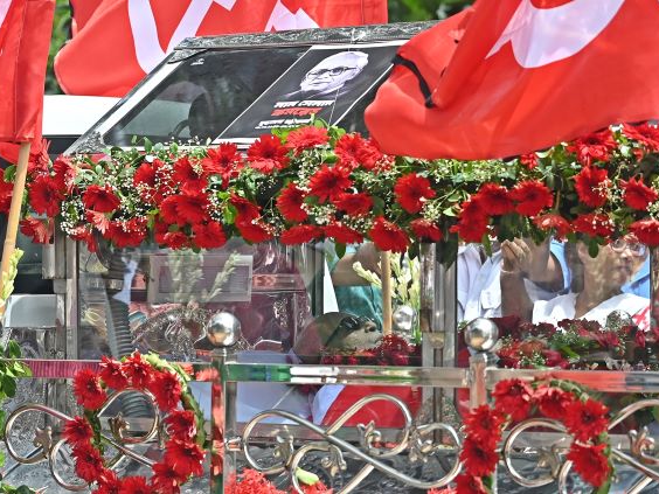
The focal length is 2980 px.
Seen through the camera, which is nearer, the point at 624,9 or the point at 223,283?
the point at 624,9

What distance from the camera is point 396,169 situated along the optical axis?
38.4 ft

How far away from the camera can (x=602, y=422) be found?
31.8 feet

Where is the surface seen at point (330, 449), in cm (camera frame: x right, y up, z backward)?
(0, -74, -1085)

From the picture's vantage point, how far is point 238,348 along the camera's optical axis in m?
12.7

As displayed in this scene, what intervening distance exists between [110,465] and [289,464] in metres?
1.01

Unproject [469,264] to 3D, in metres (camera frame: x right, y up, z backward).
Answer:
(0.56, -0.07, -11.96)

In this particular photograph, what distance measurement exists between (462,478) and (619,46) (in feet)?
5.13

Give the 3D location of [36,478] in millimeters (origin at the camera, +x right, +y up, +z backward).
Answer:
(-1228, -971, -12532)

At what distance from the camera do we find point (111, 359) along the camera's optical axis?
1164 centimetres

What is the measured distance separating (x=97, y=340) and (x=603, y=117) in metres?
3.66

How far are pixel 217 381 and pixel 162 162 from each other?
1792 millimetres

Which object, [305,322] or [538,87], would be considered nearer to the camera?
[538,87]

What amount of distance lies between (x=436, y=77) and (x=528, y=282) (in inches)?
42.6

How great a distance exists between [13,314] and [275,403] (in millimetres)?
2127

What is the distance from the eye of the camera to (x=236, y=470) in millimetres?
11329

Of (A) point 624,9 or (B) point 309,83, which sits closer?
(A) point 624,9

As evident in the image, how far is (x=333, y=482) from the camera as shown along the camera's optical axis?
11.6 meters

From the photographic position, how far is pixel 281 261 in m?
12.7

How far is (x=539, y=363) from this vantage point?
11.6 m

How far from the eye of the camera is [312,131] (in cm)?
1212
